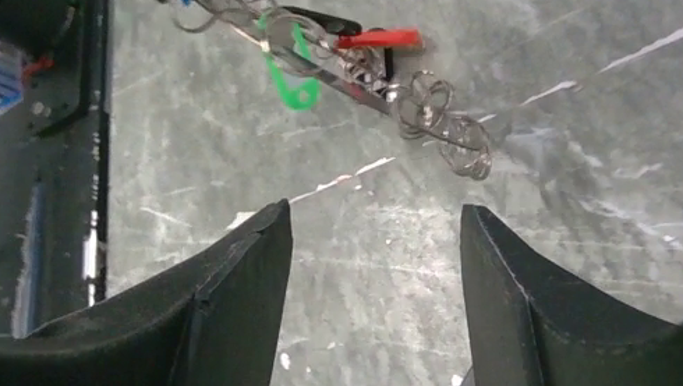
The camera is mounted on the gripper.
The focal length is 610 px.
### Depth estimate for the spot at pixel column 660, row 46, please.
25.7 cm.

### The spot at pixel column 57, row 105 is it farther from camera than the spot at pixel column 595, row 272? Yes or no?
Yes.

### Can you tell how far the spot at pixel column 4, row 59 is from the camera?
56.1 cm.

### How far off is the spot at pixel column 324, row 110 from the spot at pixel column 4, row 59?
36.3 cm.

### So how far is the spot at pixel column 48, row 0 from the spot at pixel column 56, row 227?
18.5 cm.

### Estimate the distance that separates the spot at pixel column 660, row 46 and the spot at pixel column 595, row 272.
10.7 cm.

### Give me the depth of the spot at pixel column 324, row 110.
35.5 cm.

